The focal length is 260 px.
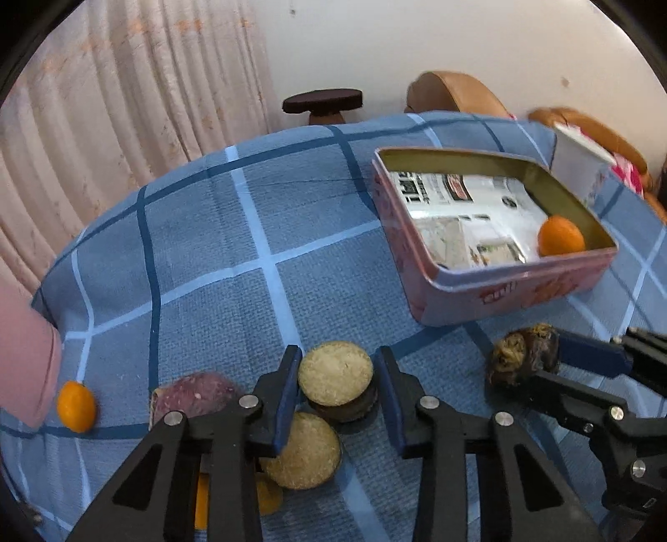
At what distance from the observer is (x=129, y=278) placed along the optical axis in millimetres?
181

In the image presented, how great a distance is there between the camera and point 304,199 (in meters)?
0.220

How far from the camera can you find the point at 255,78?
4.798 ft

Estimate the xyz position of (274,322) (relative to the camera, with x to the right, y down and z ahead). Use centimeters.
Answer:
(-3.9, 2.2, 15.9)

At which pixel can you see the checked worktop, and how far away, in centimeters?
[217,267], 18.9 centimeters

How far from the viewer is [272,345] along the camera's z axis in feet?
0.489

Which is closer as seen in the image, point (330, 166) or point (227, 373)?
point (227, 373)

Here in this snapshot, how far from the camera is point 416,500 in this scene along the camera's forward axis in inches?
3.41

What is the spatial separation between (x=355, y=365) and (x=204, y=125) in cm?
159.5

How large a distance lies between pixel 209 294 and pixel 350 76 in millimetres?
2435

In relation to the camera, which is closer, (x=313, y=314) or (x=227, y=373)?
(x=227, y=373)

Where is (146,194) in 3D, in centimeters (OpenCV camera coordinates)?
(-19.0, -9.4, 19.3)

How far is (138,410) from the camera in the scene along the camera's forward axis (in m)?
0.120

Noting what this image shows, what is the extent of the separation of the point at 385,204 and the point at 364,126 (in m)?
0.125

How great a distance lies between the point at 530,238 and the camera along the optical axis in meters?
0.186

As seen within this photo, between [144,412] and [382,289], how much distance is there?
0.185 metres

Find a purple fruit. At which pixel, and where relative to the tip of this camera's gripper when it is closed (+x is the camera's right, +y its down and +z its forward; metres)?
[196, 394], offset (-0.055, 0.008, -0.046)

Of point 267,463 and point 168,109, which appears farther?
point 168,109

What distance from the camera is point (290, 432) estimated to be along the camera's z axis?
0.088m

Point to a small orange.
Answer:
(76, 407)
